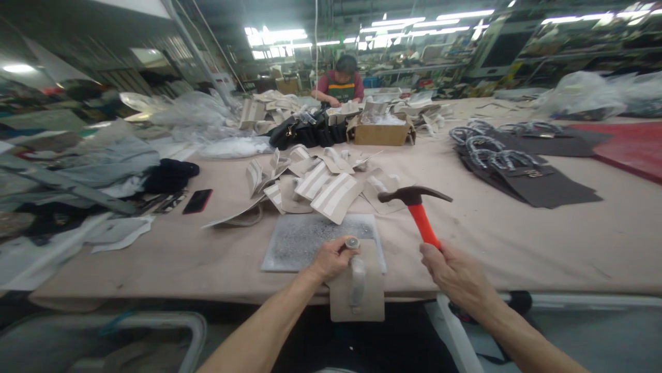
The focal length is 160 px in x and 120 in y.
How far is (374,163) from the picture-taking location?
75.8 centimetres

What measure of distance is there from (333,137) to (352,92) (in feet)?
3.702

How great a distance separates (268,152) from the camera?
90.1cm

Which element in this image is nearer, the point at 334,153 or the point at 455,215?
the point at 455,215

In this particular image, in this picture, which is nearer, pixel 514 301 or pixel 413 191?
pixel 413 191

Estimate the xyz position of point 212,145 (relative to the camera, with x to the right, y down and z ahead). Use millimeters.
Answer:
(-669, -331, 989)

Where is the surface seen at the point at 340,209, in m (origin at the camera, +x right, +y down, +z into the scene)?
(0.053, 0.092, 0.506)

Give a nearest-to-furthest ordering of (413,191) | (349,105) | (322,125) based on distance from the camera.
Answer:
(413,191), (322,125), (349,105)

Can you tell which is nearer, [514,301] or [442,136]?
[514,301]

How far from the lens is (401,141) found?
0.842 metres

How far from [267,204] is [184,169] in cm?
51.1

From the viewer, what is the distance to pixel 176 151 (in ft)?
3.072

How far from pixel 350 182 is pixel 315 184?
127 millimetres

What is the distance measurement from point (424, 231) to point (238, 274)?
1.470ft

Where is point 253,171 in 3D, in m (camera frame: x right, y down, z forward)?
(-0.307, -0.091, 0.720)

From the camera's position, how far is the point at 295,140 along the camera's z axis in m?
0.943

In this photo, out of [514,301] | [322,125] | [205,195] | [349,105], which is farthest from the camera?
[349,105]

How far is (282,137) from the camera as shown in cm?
88.5

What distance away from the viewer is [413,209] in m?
0.277

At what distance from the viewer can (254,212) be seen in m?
0.562

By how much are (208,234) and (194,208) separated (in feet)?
0.621

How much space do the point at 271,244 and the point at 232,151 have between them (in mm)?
769

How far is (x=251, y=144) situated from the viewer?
942mm
